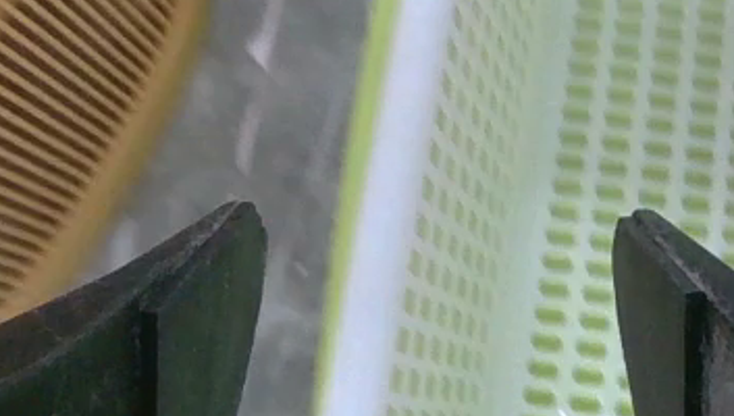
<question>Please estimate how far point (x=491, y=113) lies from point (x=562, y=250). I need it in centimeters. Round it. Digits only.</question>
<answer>6</answer>
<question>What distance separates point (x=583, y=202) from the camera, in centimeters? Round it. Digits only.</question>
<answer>33</answer>
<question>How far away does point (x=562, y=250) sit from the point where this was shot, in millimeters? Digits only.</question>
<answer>327</answer>
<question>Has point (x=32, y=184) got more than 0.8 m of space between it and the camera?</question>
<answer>no</answer>
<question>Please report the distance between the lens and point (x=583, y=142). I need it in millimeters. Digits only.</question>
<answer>334</answer>
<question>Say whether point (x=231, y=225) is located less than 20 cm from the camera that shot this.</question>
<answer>yes</answer>
